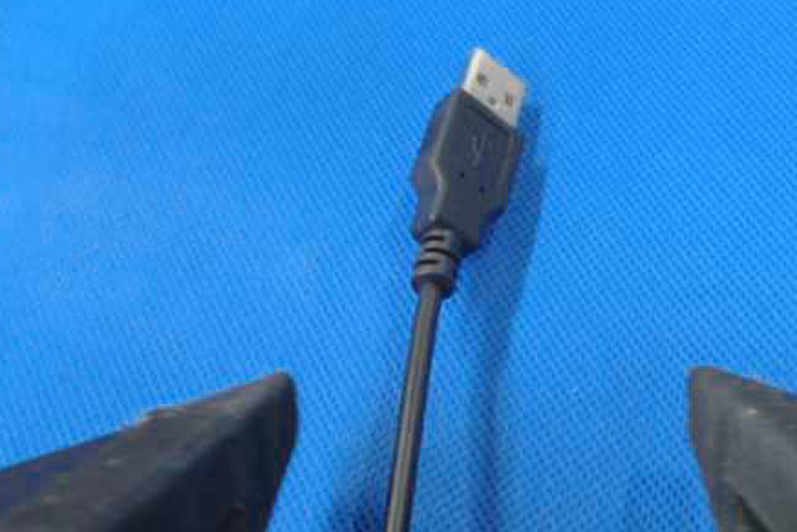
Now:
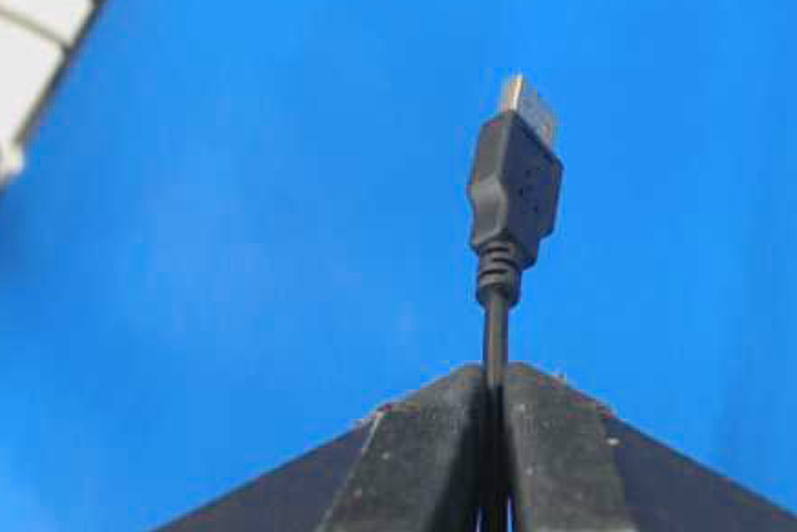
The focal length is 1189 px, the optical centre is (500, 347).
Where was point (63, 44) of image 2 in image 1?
out of view
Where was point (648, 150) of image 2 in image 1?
[600, 30]
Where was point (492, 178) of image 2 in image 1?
moved
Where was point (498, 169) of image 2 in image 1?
moved
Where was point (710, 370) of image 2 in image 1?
[692, 299]
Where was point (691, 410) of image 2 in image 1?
[670, 353]
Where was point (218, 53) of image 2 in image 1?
out of view
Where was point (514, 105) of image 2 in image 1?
moved
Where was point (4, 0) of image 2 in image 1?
out of view
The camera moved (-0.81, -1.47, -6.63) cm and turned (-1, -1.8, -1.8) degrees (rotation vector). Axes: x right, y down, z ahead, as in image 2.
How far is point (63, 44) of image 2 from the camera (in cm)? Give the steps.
In image 1: out of view, so can't triangulate
Depth ≈ 31.9 cm
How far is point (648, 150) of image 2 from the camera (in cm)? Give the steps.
In image 1: (600, 30)
Lens distortion: small
Corrected for the turn = (600, 30) rotated by (1, 1.8, 1.8) degrees = (649, 11)
Parallax in y = 11 - 150 = -139 px
Pixels from centre = 11 - 347 = -336 px
Depth = (focal length * move down - pixels from centre * move ahead) / parallax = (1189 * (-1.47) - (-336) * (-6.63)) / (-139) = (-1747.83 - 2227.68) / (-139) = -3975.51 / (-139) = 28.6 cm
